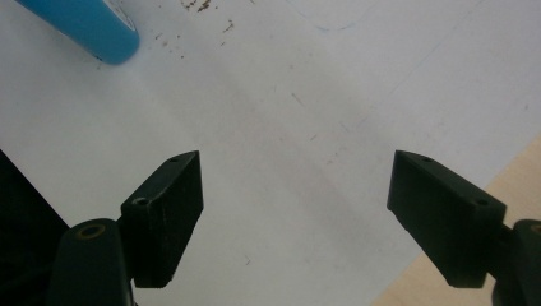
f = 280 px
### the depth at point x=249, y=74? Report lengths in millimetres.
Approximately 266 mm

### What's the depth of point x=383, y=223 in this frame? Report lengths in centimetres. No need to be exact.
Approximately 25 cm

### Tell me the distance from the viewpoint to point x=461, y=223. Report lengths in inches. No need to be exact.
Approximately 3 in

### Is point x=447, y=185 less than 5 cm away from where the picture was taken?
No

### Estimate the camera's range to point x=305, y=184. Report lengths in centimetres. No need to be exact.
Approximately 26 cm

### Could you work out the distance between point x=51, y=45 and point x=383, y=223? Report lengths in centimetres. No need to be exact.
Approximately 36 cm

